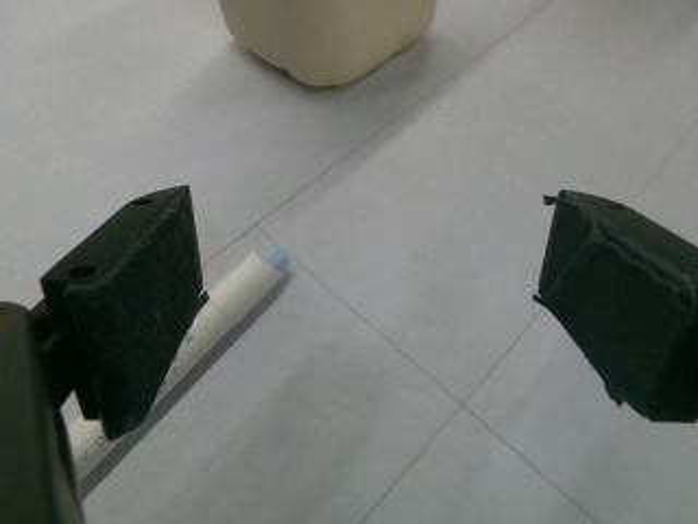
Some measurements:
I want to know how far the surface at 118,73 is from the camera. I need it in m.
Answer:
0.221 meters.
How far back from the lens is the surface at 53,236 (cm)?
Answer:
16.9 centimeters.
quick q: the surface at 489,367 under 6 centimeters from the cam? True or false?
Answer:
False.
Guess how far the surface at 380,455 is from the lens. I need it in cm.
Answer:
12.6 centimeters.
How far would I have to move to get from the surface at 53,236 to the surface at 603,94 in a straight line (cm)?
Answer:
22.7 centimeters.
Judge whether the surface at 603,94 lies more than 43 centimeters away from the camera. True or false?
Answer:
False.
